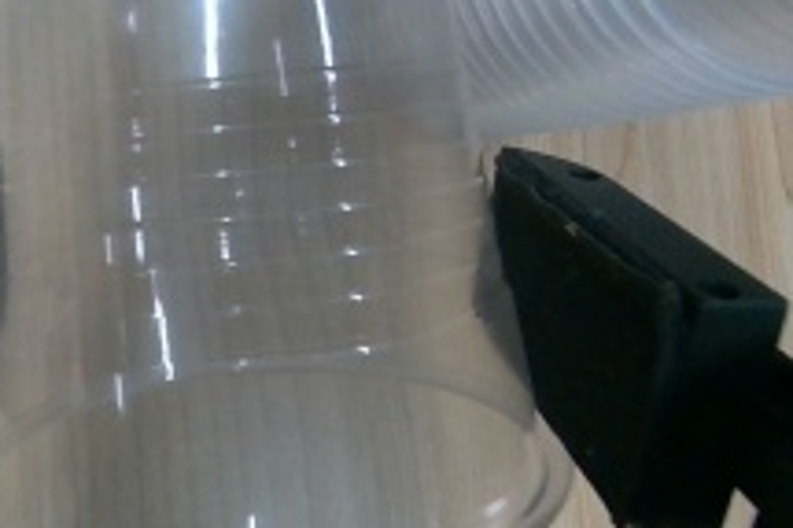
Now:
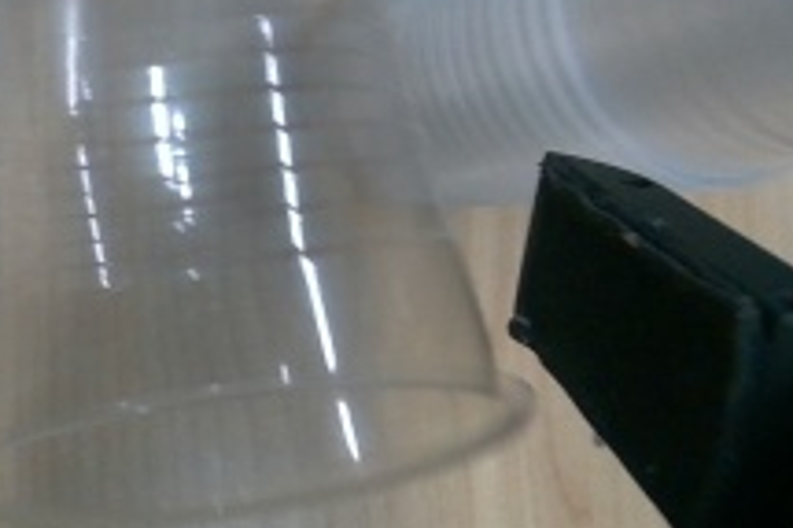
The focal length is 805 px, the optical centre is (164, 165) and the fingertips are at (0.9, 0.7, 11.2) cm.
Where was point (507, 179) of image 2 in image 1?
[559, 101]
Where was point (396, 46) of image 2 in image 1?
out of view
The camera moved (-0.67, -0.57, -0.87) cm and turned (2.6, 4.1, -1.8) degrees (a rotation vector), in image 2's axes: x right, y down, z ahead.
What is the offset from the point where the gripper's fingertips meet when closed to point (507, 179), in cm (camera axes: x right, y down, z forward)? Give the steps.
Same point in image 1: (559, 101)
Lens distortion: small
Corrected for the turn = (559, 101) rotated by (-2.6, -4.1, 1.8) degrees = (490, 150)
Disparity in y = 150 - 179 = -29 px
Pixels from centre = 150 - 165 = -15 px
Depth = (focal length * move down - pixels from centre * move ahead) / disparity = (805 * (-0.57) - (-15) * (-0.87)) / (-29) = (-458.85 - 13.05) / (-29) = -471.9 / (-29) = 16.3 cm
Right of the camera = (x - centre x) * depth / focal length = (507 - 164) * 16.3 / 805 = 6.9 cm
Down from the camera = (y - centre y) * depth / focal length = (179 - 165) * 16.3 / 805 = 0.3 cm
Offset = (right, down, depth) - fingertips = (6.9, 0.3, 16.3) - (0.9, 0.7, 11.2) = (6.0, -0.4, 5.1) cm
Is that point where the fingertips would close? no
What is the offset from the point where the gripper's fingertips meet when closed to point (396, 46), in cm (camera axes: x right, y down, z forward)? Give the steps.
Same point in image 1: out of view, so can't triangulate
Depth by eye ≈ 18.2 cm
Right of the camera = (x - centre x) * depth / focal length = (396 - 164) * 18.2 / 805 = 5.2 cm
Down from the camera = (y - centre y) * depth / focal length = (46 - 165) * 18.2 / 805 = -2.7 cm
Offset = (right, down, depth) - fingertips = (5.2, -2.7, 18.2) - (0.9, 0.7, 11.2) = (4.3, -3.4, 7.0) cm
Is that point where the fingertips would close? no
